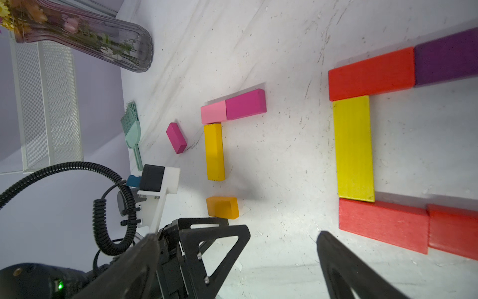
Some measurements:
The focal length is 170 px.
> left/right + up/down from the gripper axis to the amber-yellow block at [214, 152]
Left by 1.5 inches and down by 1.8 inches
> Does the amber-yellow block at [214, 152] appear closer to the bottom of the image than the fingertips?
No
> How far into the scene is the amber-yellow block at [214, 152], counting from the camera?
11.0 inches
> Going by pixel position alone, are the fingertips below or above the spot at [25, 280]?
Above
